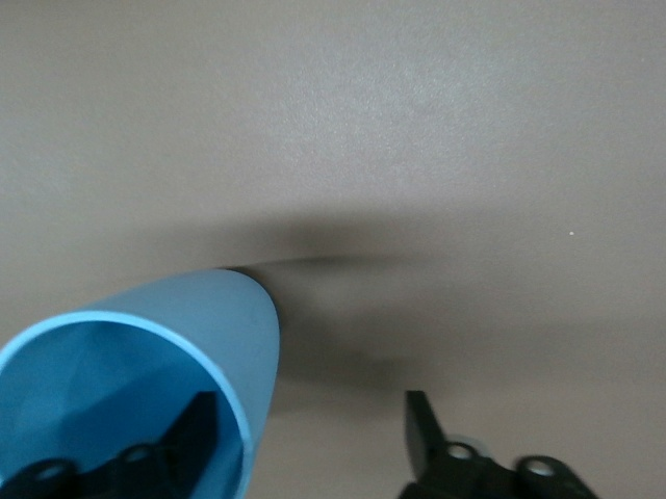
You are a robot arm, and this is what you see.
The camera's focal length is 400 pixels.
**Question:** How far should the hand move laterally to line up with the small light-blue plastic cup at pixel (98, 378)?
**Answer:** Left 8.3 cm

